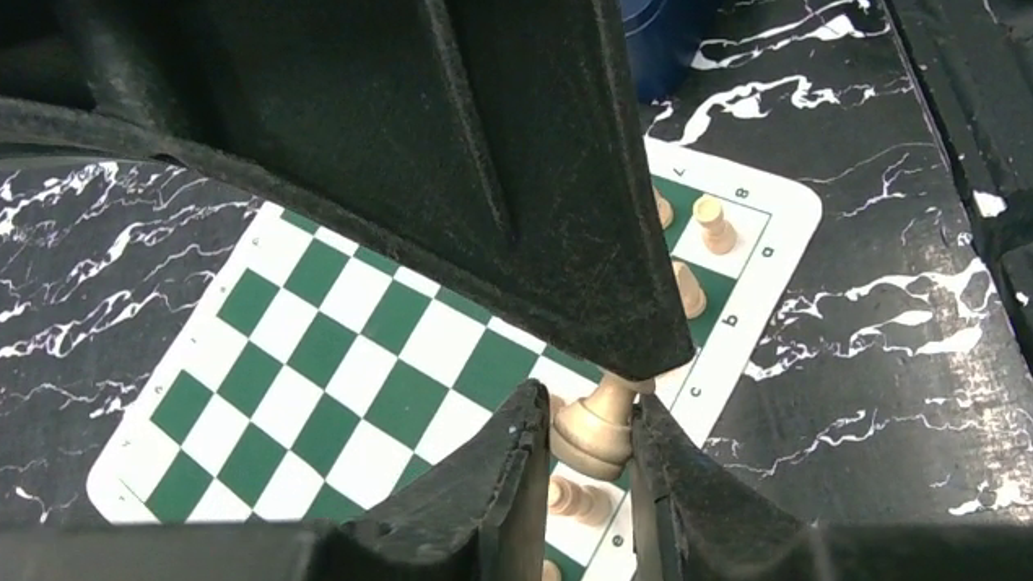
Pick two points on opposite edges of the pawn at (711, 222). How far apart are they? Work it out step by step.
Real size ≈ 3.0 cm
Opposite edges: (699, 197), (726, 251)
Size in the image = √((726 − 699)² + (251 − 197)²) = 60 px
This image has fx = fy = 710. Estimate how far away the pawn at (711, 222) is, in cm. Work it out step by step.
Depth = focal length × real size ÷ size in the image = 710 × 3.0 ÷ 60 = 35.5 cm
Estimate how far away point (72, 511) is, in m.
0.427
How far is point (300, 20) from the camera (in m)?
0.093
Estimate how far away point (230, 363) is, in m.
0.424
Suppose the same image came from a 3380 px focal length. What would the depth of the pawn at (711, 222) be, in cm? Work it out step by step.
Depth = focal length × real size ÷ size in the image = 3380 × 3.0 ÷ 60 = 169.0 cm
